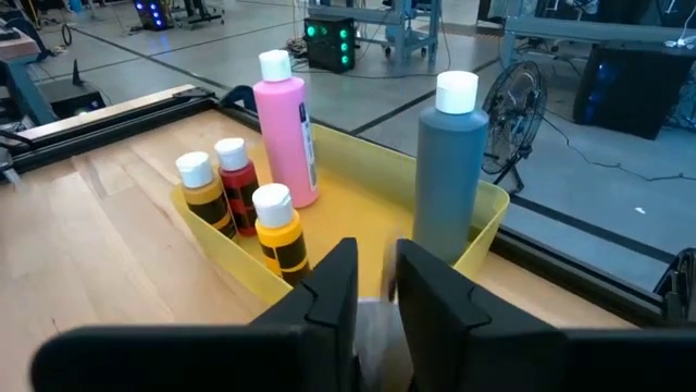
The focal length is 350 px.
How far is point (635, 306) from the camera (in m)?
0.259
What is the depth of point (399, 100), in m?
2.853
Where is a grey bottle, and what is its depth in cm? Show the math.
Position in the image: (450, 174)
Opposite edges: (416, 163), (481, 169)
Size in the image = √((481 − 416)² + (169 − 163)²) = 65 px
Real size ≈ 4.8 cm
Distance from the camera = focal length × real size / size in the image = 350 × 4.8 / 65 = 25.8 cm
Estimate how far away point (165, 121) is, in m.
0.623
